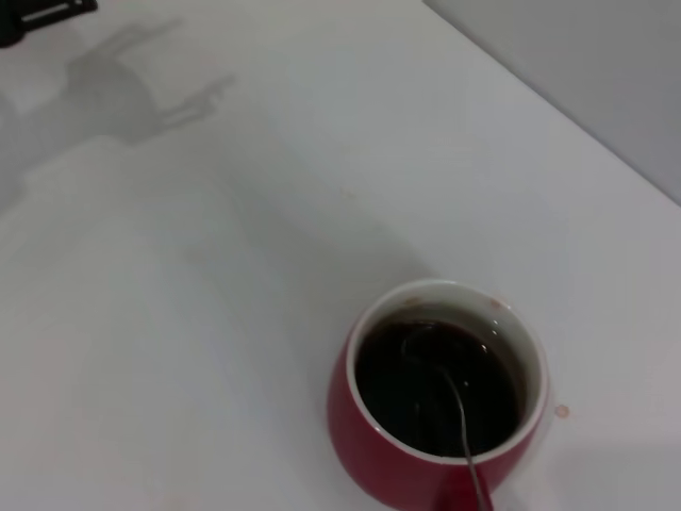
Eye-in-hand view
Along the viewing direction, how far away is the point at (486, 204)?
405 mm
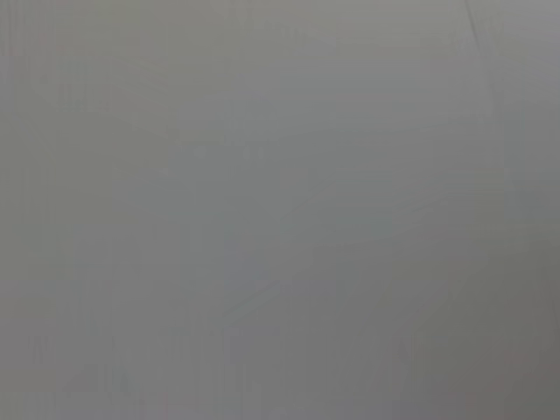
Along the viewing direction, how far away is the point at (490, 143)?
318 mm
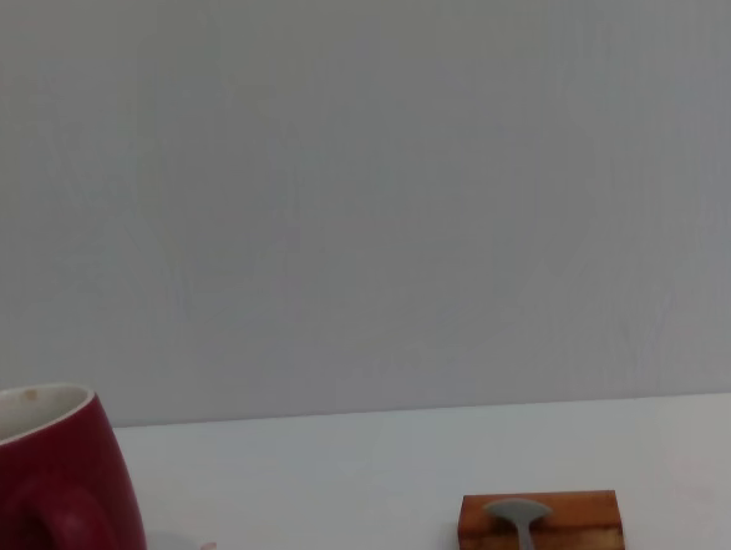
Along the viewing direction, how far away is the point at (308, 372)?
487 mm
